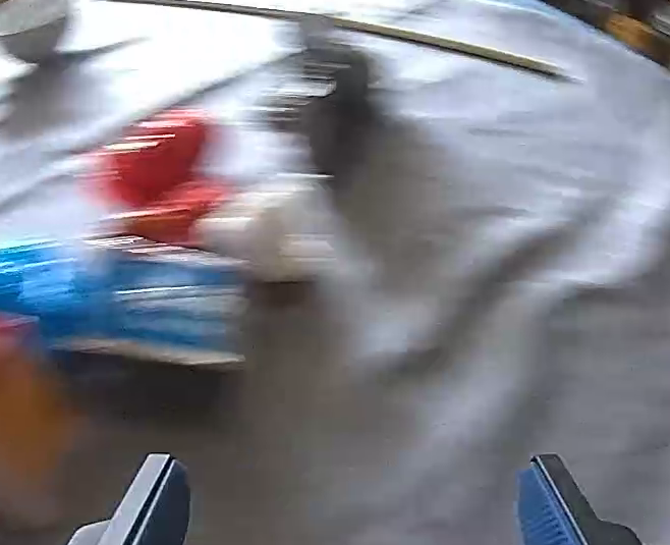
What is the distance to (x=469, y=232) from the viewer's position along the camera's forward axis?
0.327m

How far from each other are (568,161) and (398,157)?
0.107 metres

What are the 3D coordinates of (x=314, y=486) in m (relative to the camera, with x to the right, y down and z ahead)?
(-0.008, 0.083, 0.232)

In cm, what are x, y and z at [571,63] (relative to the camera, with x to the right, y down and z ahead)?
(18.5, -16.6, 45.0)

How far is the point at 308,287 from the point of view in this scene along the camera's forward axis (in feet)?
1.010

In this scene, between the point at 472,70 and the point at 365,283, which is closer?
the point at 365,283

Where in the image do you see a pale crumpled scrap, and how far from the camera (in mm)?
(270, 237), 290 mm

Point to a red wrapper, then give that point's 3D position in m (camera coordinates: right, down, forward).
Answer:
(157, 174), at (-0.099, -0.055, 0.339)

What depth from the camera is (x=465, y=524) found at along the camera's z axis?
8.50 inches

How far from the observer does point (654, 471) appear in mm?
220

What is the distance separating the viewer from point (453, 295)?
29.6 centimetres

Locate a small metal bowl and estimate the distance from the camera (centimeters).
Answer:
[30,28], 50.4 centimeters

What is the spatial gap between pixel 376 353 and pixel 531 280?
88 millimetres

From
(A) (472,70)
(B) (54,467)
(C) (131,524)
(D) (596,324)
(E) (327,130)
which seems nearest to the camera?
(C) (131,524)

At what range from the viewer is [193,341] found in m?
0.242

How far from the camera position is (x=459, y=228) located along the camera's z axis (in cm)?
32.9

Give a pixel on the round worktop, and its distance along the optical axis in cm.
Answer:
[504,268], 30.5 cm

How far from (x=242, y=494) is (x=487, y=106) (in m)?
0.311

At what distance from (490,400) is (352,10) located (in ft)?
1.420

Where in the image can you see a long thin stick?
[339, 22]

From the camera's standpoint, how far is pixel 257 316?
29.7 cm

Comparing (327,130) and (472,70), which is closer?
(327,130)
